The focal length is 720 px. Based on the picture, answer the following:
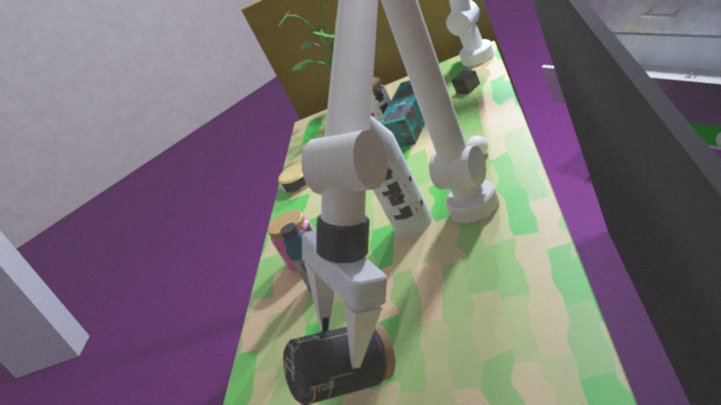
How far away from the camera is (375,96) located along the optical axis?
5.710 feet

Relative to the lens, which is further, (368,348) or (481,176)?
(481,176)

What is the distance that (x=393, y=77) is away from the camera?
2085 millimetres

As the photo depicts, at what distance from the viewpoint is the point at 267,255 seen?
149.3 cm

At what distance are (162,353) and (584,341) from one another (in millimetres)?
2153

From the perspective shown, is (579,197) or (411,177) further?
(579,197)

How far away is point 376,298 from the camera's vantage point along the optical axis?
0.84 meters

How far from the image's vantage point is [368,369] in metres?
0.92

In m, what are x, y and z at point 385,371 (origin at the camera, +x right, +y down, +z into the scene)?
(0.033, 0.223, 0.943)

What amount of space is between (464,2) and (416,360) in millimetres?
1034

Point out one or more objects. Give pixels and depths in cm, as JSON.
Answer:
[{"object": "jar", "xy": [331, 365], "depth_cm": 89.9}, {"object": "box", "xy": [404, 116], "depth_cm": 160.1}, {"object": "block", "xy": [466, 82], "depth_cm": 170.2}, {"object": "can", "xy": [292, 179], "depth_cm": 166.2}]

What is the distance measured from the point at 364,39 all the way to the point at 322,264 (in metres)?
0.29

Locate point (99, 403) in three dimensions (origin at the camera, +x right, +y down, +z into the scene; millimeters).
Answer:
(-975, 753, 2672)

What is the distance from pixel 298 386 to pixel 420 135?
2.820 feet

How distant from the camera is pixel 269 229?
1.36 metres

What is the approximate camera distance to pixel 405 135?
161.3 cm

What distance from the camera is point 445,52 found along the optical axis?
204.1 cm

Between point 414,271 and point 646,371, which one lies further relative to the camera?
point 646,371
